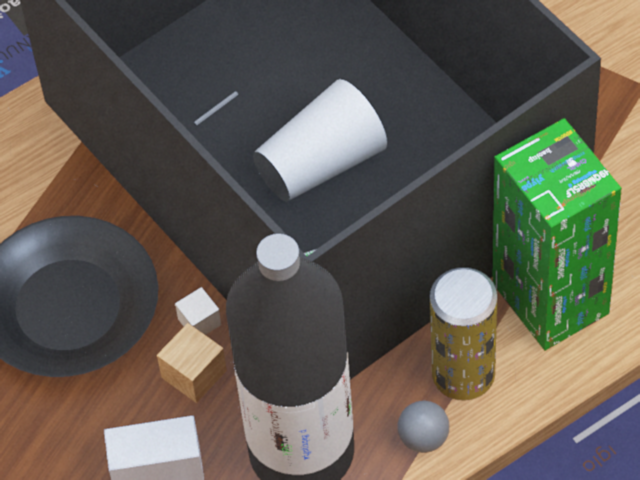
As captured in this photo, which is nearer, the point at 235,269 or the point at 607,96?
the point at 235,269

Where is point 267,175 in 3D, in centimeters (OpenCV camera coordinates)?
(-4.5, -5.6, 220.4)

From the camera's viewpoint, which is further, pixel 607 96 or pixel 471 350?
pixel 607 96

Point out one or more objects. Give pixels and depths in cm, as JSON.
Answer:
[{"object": "cup", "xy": [321, 142], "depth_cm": 218.1}]

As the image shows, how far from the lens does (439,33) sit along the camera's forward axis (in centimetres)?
224.9

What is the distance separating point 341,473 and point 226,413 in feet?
0.377

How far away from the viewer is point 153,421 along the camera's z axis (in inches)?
83.54

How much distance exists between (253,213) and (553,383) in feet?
1.056

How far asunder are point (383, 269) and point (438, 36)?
30.8 cm

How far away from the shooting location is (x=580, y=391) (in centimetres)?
211.7

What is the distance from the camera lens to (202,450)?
2.106 metres

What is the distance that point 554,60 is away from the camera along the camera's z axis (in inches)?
82.09

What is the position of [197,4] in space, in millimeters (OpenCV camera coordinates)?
(-113, -217, 2342)

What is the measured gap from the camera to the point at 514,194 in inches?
79.14

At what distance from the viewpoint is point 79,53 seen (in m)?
2.113

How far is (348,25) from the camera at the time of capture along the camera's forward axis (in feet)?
7.623

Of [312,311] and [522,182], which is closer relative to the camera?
[312,311]
